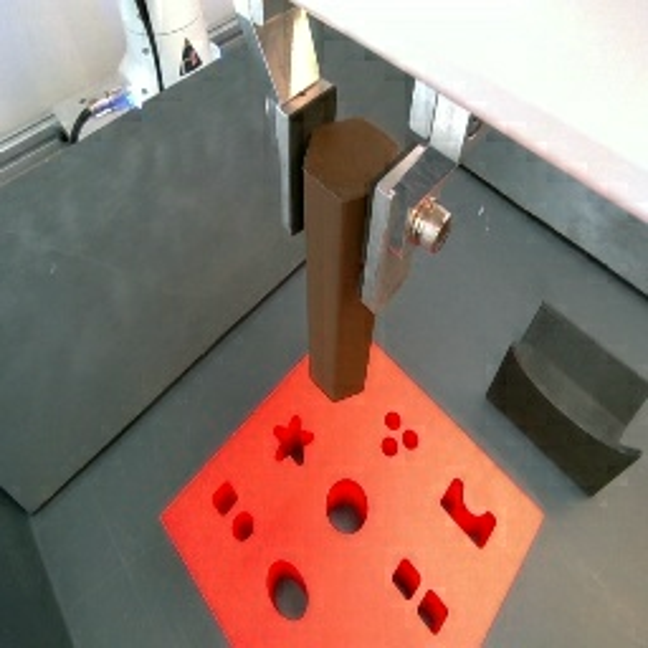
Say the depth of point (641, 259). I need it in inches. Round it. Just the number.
19
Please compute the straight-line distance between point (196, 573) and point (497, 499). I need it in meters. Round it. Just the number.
0.25
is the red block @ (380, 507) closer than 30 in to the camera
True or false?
true
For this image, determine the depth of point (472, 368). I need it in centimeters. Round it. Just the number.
45
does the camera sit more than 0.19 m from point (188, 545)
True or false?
true
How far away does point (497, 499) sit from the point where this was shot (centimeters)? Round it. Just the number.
33
